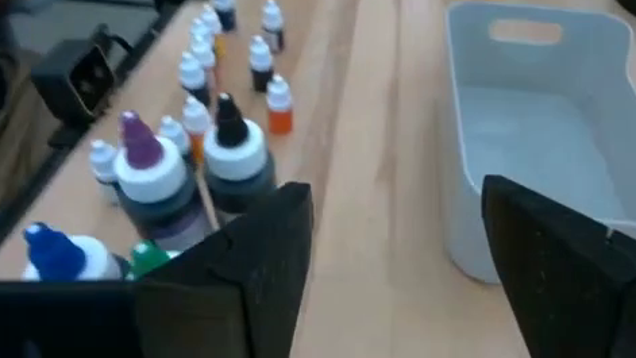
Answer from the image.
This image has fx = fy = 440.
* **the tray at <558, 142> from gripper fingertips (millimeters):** 276
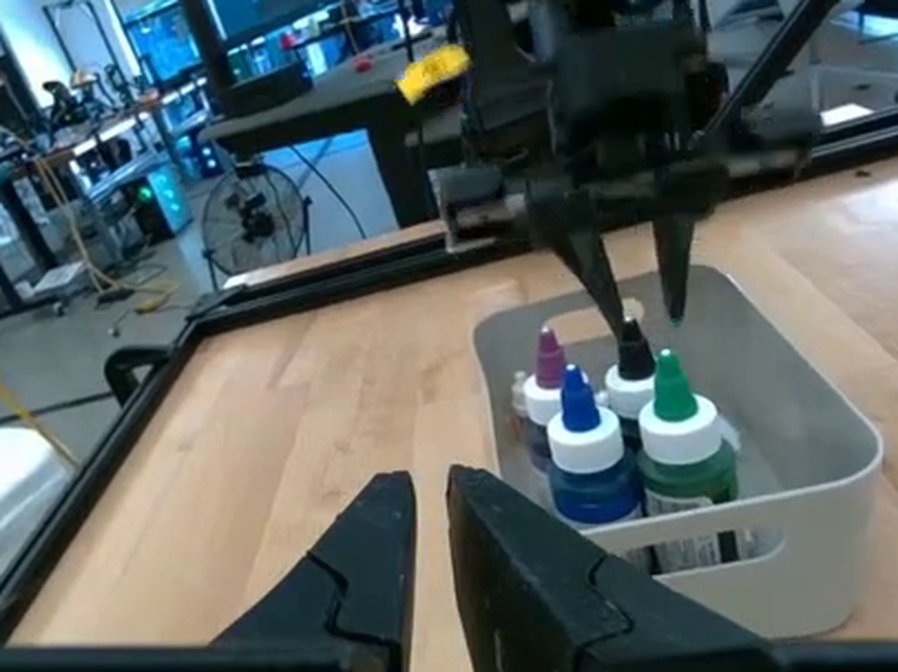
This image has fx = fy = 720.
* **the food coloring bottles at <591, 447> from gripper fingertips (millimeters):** 173
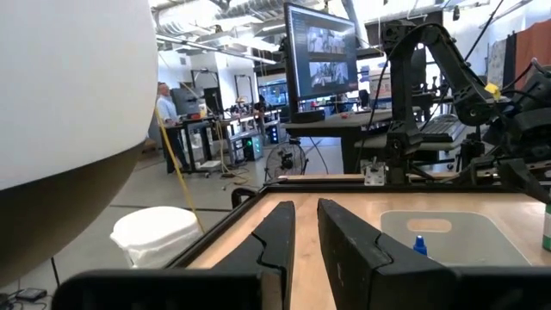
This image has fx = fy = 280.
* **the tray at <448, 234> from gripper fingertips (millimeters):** 358
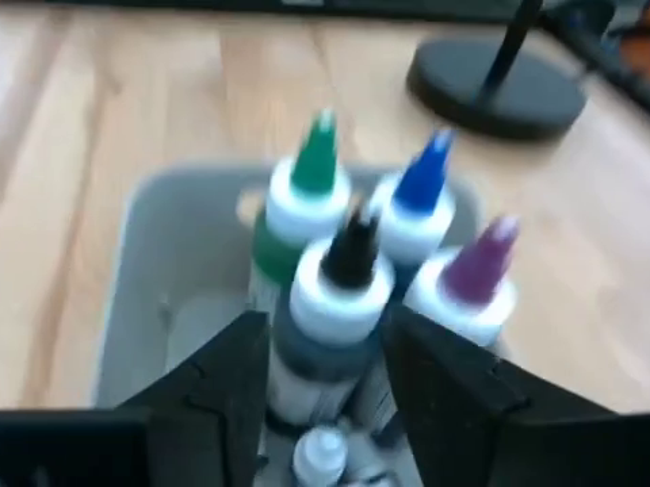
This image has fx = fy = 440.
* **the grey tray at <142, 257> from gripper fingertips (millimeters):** 96
